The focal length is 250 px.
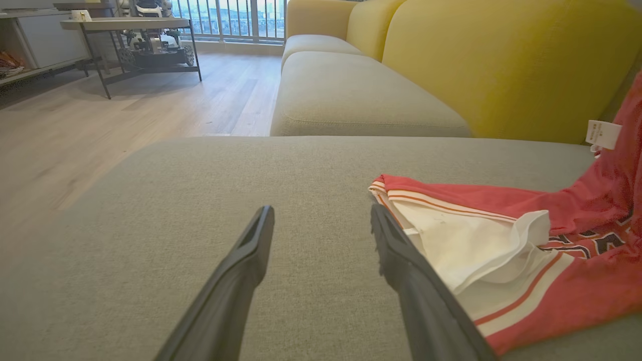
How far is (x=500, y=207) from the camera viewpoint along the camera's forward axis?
10.54 inches

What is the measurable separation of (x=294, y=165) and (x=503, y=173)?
308mm

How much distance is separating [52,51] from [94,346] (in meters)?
2.68

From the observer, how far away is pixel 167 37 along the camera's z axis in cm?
245.6

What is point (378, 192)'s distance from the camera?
279 mm

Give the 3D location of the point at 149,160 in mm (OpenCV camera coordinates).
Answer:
(-255, -45, 358)

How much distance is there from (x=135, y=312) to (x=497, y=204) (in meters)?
0.36

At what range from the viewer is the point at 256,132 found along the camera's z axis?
134.0 cm

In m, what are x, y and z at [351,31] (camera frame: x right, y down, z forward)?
(0.287, -1.492, 2.266)

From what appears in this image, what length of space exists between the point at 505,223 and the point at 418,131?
0.46m

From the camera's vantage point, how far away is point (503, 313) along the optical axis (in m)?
0.18

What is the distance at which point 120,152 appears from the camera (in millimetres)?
1086

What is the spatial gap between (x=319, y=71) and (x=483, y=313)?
0.96 metres

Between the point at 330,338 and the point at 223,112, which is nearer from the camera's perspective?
the point at 330,338

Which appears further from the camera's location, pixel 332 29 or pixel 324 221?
pixel 332 29

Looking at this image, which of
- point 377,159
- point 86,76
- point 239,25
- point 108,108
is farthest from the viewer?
point 239,25

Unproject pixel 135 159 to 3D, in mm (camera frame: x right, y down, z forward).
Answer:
(-281, -47, 363)

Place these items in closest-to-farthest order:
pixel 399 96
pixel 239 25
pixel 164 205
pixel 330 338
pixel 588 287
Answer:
pixel 330 338 < pixel 588 287 < pixel 164 205 < pixel 399 96 < pixel 239 25

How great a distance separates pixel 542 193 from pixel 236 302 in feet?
1.17

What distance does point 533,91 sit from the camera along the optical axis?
0.58 metres

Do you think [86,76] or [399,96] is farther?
[86,76]

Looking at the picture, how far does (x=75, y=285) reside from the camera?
0.635 feet

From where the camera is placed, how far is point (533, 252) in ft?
0.68
